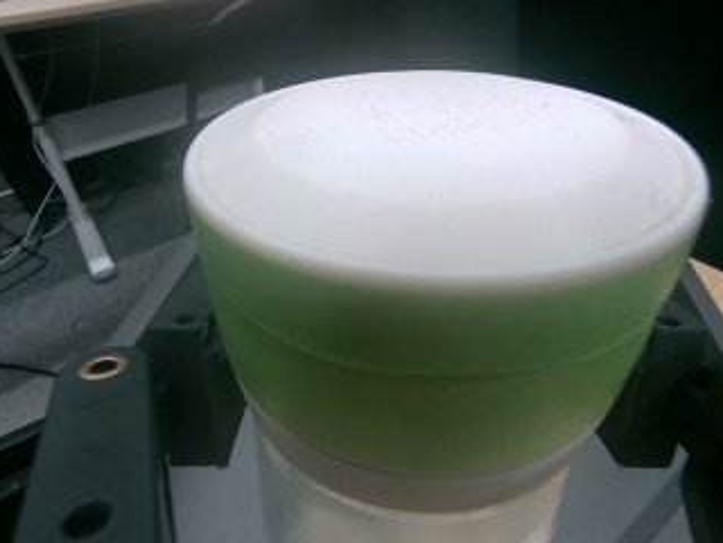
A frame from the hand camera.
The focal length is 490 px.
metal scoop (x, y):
can't see any metal scoop
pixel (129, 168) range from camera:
2.2 meters
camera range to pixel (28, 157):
2.1 meters
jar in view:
true
